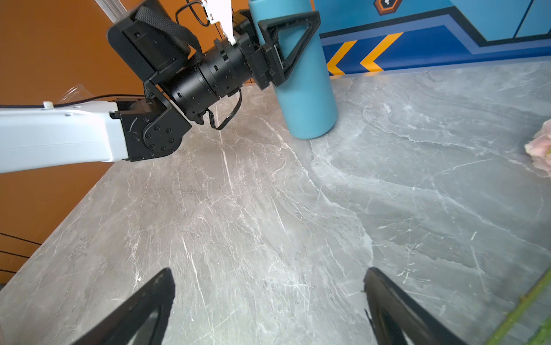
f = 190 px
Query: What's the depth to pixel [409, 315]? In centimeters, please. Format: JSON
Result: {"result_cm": 6.5}
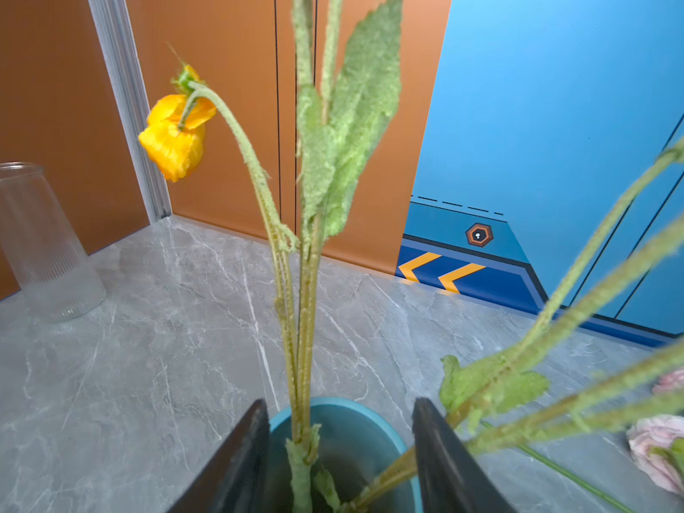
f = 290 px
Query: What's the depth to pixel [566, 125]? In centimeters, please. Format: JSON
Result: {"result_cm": 41.7}
